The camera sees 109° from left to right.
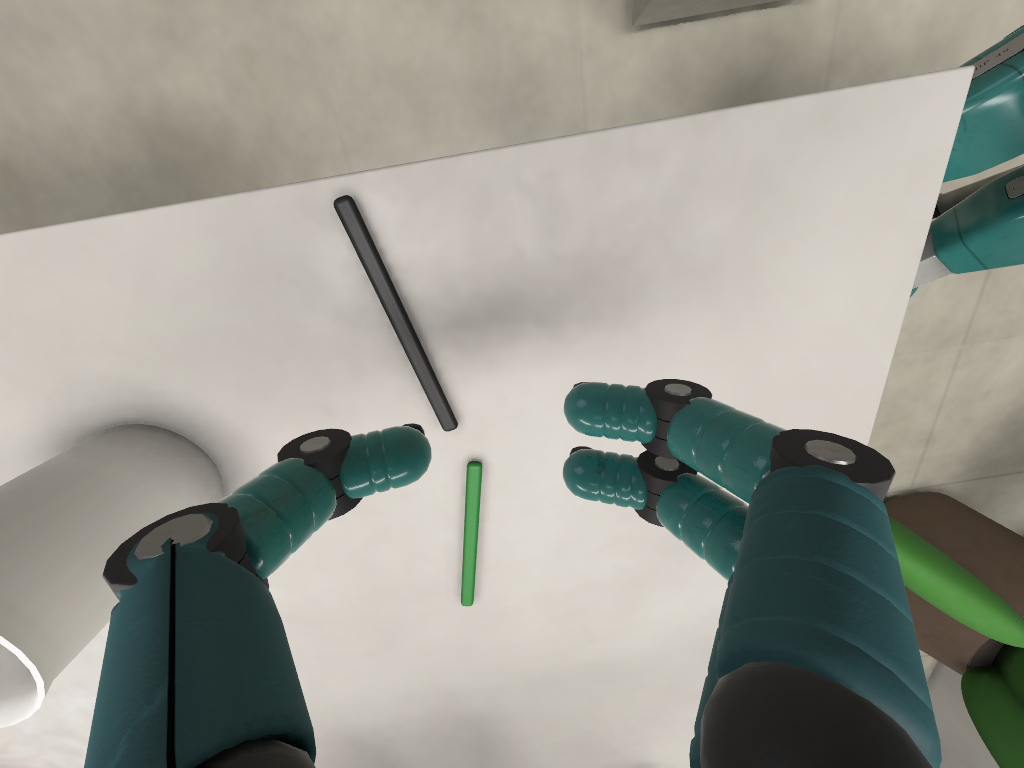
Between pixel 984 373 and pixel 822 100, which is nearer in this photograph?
pixel 822 100

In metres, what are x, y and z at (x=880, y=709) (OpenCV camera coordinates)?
(0.034, 0.030, 0.034)

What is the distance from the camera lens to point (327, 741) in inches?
17.03

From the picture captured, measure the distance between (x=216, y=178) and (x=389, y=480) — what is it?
1209 mm

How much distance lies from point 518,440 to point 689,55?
1.094 metres

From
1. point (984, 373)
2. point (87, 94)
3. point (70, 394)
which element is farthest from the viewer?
point (984, 373)

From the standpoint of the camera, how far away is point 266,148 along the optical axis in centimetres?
90.3

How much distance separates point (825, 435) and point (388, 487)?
103 millimetres

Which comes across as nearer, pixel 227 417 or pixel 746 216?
pixel 746 216

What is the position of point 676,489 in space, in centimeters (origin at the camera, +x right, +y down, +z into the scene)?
(4.3, 2.8, 9.7)

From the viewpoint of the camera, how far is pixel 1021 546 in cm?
119.0

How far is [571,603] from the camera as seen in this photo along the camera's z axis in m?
0.358

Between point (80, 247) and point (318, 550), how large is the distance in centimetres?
25.6

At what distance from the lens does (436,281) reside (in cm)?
23.0

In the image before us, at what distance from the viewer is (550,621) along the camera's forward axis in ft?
1.204

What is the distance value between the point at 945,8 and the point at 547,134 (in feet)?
3.154

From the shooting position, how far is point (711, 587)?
1.179 ft

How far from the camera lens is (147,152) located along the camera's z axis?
0.894m

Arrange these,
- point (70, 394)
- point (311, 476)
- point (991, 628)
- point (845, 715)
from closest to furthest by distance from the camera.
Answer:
point (845, 715) < point (311, 476) < point (70, 394) < point (991, 628)

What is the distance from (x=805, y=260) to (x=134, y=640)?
0.326 m

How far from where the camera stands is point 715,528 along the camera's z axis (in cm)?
8.6

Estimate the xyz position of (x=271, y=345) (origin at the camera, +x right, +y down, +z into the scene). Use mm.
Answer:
(-157, -25, 241)

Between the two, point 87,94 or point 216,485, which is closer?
point 216,485
